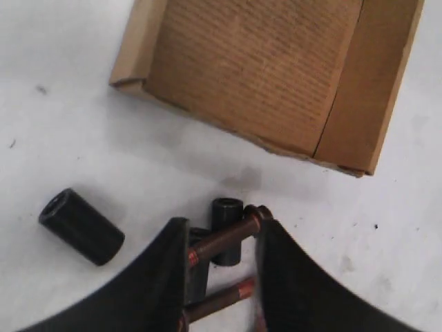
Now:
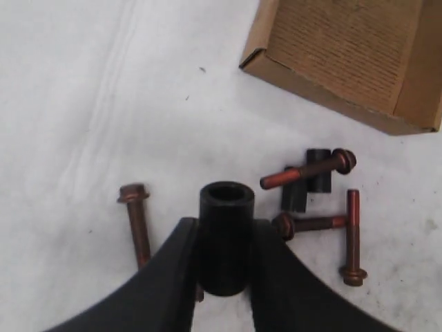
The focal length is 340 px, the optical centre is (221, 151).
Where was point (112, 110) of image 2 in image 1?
out of view
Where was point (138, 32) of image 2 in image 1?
out of view
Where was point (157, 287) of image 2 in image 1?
on the gripper
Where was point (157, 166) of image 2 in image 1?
out of view
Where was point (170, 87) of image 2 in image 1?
out of view
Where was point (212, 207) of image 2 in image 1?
moved
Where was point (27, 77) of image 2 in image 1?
out of view
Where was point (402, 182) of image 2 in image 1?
[322, 219]
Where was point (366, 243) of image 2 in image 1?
hidden
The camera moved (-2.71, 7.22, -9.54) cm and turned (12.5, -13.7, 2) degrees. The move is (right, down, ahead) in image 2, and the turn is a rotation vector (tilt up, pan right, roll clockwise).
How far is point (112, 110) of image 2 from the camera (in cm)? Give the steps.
Match in image 1: out of view, so can't triangulate
Estimated depth ≈ 23.6 cm
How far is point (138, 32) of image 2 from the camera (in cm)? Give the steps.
Match in image 1: out of view, so can't triangulate
Estimated depth ≈ 24.6 cm
